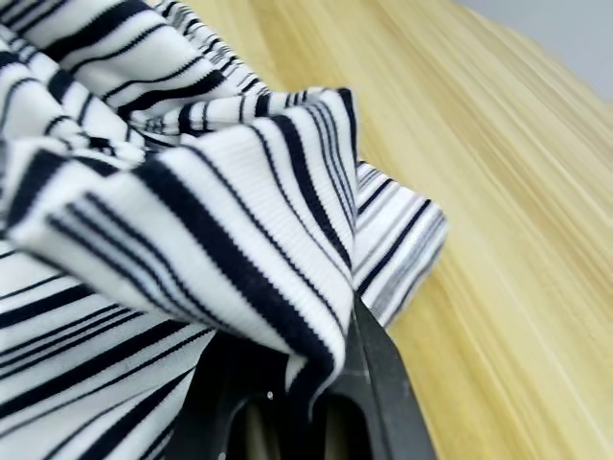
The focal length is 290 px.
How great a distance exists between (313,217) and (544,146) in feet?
1.20

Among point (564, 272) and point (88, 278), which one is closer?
point (88, 278)

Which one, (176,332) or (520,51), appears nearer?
(176,332)

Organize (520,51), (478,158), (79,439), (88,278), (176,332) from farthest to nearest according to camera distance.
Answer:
(520,51) → (478,158) → (176,332) → (79,439) → (88,278)

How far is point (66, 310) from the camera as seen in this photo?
8.2cm

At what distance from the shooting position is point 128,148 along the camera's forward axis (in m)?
0.12

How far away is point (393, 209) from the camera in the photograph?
0.15m

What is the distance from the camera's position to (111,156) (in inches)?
4.32

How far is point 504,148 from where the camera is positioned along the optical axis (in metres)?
0.27

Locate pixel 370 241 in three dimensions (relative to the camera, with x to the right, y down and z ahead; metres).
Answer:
(0.030, -0.002, 0.136)

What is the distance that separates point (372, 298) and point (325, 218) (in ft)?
0.23

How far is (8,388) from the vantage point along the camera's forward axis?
0.07m

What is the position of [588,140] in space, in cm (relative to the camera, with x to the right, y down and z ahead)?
(37.9, -14.3, 38.4)

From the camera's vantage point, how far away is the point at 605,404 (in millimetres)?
139

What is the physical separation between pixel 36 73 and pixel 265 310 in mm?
139

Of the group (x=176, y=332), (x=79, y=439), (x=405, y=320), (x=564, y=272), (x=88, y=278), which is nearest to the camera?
(x=88, y=278)

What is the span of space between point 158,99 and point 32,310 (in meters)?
0.10

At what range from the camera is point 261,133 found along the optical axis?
56mm

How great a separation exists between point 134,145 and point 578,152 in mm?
448

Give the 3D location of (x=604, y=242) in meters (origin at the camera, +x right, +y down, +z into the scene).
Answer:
(0.242, -0.004, 0.232)

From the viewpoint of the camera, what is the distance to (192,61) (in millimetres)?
132

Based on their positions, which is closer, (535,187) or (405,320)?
(405,320)

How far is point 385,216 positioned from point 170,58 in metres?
0.12
